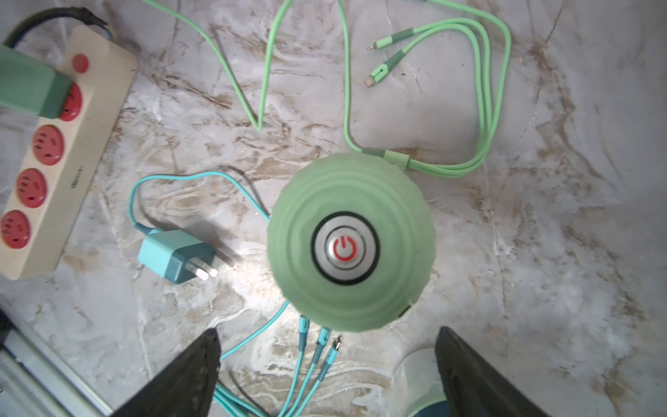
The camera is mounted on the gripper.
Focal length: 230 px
Making a collage where they overlap and the real depth order is kept, which of the mint green grinder or the power strip goes behind?
The power strip
From the camera, which is not to the left of the other, the mint green grinder or the power strip?
The mint green grinder
To put a marker next to the mint green grinder on the side nearest the power strip, should it go on the right or left of the mint green grinder in the photo?
Left
Suppose a camera move to centre the teal plug adapter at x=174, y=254 is too small. Which side of centre will the teal plug adapter still be on, right or left?
Left
If a printer prints this photo starting from its top edge, which of the teal plug adapter or the power strip gets printed first?
The power strip
To slide the teal plug adapter toward the centre of the photo, which side of it should you push on, right or left?
Left
